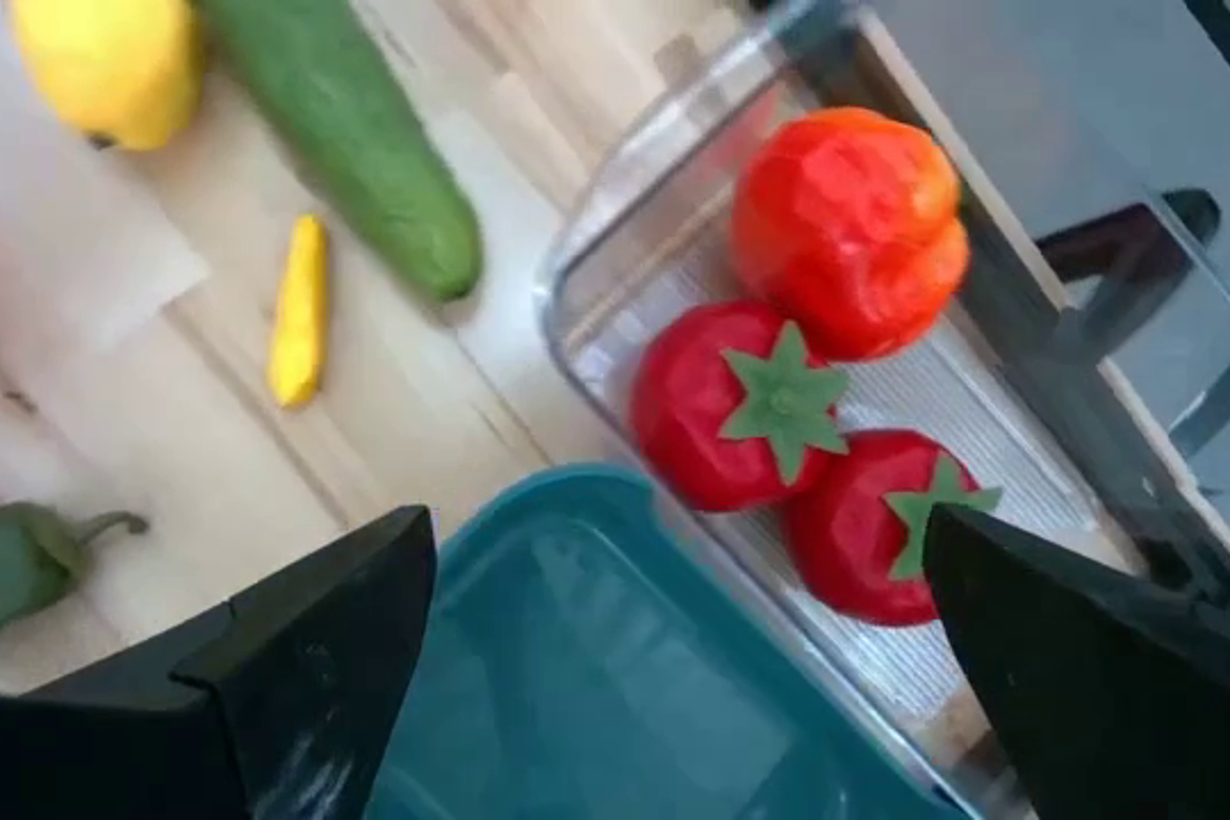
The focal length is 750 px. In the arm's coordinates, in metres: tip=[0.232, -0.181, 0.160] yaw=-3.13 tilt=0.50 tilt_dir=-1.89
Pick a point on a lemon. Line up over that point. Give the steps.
Lemon: at (110, 48)
Where the gripper would land: (563, 515)
Offset right in the picture ~ -0.138 m
Offset up in the picture ~ 0.134 m
Picture right, in the arm's axes = (cos(yaw), sin(yaw)) = (cos(-3.13), sin(-3.13)) = (-1.000, -0.012)
Picture up, in the arm's axes = (-sin(yaw), cos(yaw)) = (0.012, -1.000)
Move = offset right * picture right + offset up * picture up = -0.138 * (-1.000, -0.012) + 0.134 * (0.012, -1.000) = (0.140, -0.132) m
Goal = tip + move = (0.232, -0.181) + (0.140, -0.132) = (0.372, -0.313) m
Distance to move = sqrt(0.140**2 + (-0.132)**2) = 0.192 m
Already lined up (within 0.02 m)? 0.192 >= 0.02, so no
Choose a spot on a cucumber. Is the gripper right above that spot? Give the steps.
Cucumber: at (297, 46)
Where the gripper would land: (563, 515)
Offset right in the picture ~ -0.089 m
Offset up in the picture ~ 0.144 m
Picture right, in the arm's axes = (cos(yaw), sin(yaw)) = (cos(-3.13), sin(-3.13)) = (-1.000, -0.012)
Picture up, in the arm's axes = (-sin(yaw), cos(yaw)) = (0.012, -1.000)
Move = offset right * picture right + offset up * picture up = -0.089 * (-1.000, -0.012) + 0.144 * (0.012, -1.000) = (0.091, -0.143) m
Goal = tip + move = (0.232, -0.181) + (0.091, -0.143) = (0.323, -0.324) m
Distance to move = sqrt(0.091**2 + (-0.143)**2) = 0.169 m
Lined up (within 0.02 m)? 0.169 >= 0.02, so no
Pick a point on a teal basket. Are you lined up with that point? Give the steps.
Teal basket: at (611, 702)
Where the gripper would land: (563, 515)
Offset right in the picture ~ 0.020 m
Offset up in the picture ~ -0.068 m
Picture right, in the arm's axes = (cos(yaw), sin(yaw)) = (cos(-3.13), sin(-3.13)) = (-1.000, -0.012)
Picture up, in the arm's axes = (-sin(yaw), cos(yaw)) = (0.012, -1.000)
Move = offset right * picture right + offset up * picture up = 0.020 * (-1.000, -0.012) + (-0.068) * (0.012, -1.000) = (-0.021, 0.068) m
Goal = tip + move = (0.232, -0.181) + (-0.021, 0.068) = (0.211, -0.113) m
Distance to move = sqrt((-0.021)**2 + 0.068**2) = 0.071 m
Lined up (within 0.02 m)? 0.071 >= 0.02, so no
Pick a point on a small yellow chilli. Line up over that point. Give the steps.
Small yellow chilli: at (297, 345)
Where the gripper would land: (563, 515)
Offset right in the picture ~ -0.090 m
Offset up in the picture ~ 0.056 m
Picture right, in the arm's axes = (cos(yaw), sin(yaw)) = (cos(-3.13), sin(-3.13)) = (-1.000, -0.012)
Picture up, in the arm's axes = (-sin(yaw), cos(yaw)) = (0.012, -1.000)
Move = offset right * picture right + offset up * picture up = -0.090 * (-1.000, -0.012) + 0.056 * (0.012, -1.000) = (0.091, -0.055) m
Goal = tip + move = (0.232, -0.181) + (0.091, -0.055) = (0.323, -0.236) m
Distance to move = sqrt(0.091**2 + (-0.055)**2) = 0.106 m
Already lined up (within 0.02 m)? 0.106 >= 0.02, so no
